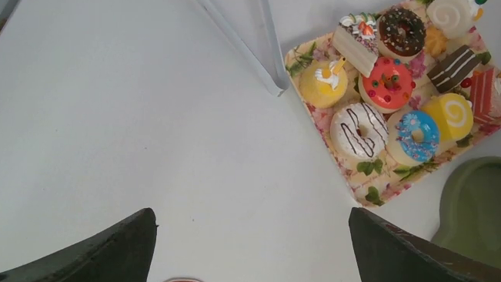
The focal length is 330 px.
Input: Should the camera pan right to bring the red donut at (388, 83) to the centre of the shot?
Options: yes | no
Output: yes
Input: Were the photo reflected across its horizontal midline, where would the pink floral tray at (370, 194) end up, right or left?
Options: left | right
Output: right
